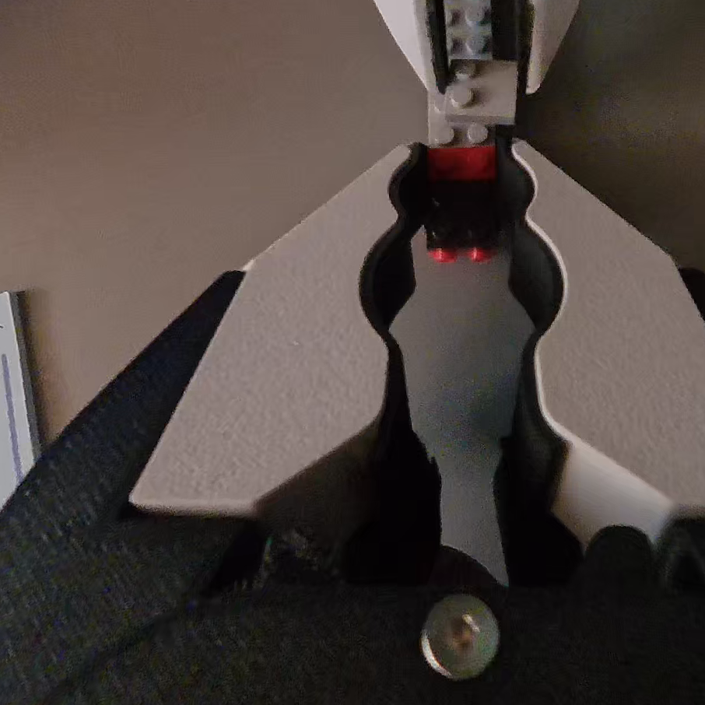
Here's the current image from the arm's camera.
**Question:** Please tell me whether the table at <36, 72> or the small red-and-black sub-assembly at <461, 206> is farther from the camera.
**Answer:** table

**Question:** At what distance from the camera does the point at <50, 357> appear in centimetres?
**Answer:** 16.8

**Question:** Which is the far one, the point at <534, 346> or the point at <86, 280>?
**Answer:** point at <86, 280>

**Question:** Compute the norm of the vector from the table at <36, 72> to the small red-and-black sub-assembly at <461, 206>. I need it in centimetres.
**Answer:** 12.4

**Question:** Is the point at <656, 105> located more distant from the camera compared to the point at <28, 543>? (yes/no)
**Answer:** Yes

